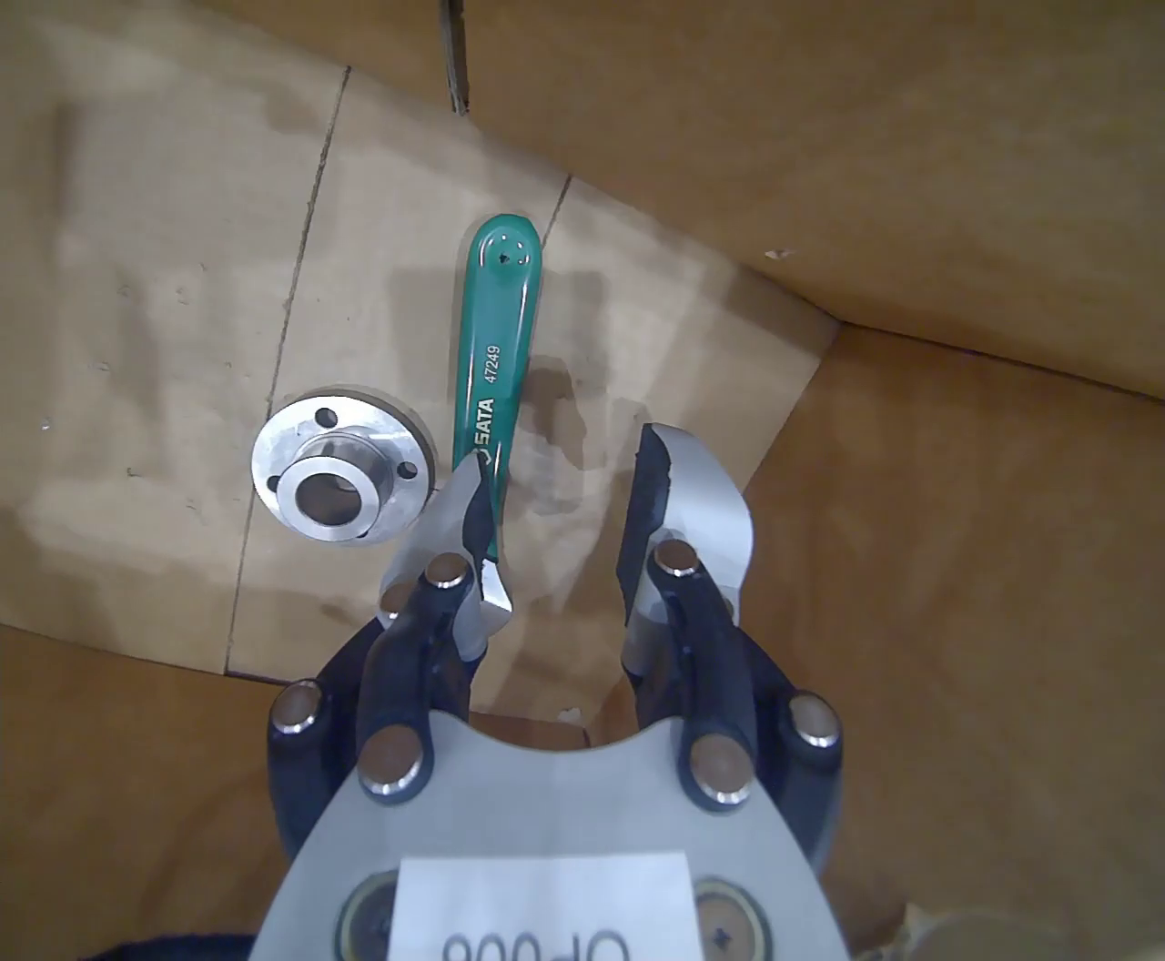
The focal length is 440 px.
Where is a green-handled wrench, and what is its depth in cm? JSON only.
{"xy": [495, 345], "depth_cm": 13.3}
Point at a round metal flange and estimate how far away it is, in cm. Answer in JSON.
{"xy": [343, 477], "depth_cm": 13.4}
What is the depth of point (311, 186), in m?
0.11
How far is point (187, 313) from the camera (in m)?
0.12
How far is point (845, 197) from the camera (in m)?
0.07
